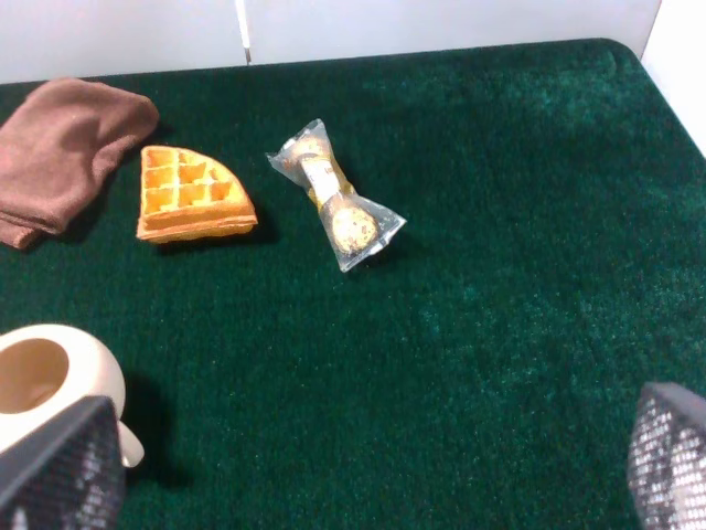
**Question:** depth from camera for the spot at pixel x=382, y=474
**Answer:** 15.3 in

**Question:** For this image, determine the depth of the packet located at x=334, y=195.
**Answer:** 19.1 in

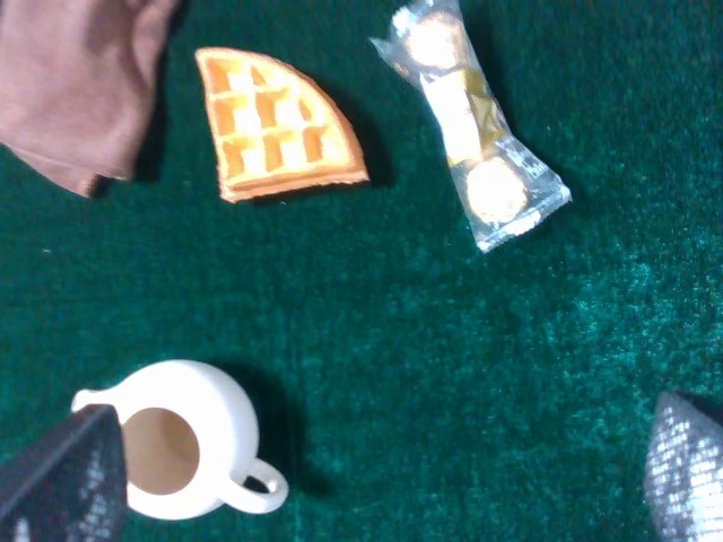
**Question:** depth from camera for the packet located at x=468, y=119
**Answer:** 14.0 in

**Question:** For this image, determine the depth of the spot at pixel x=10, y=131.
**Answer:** 15.9 in

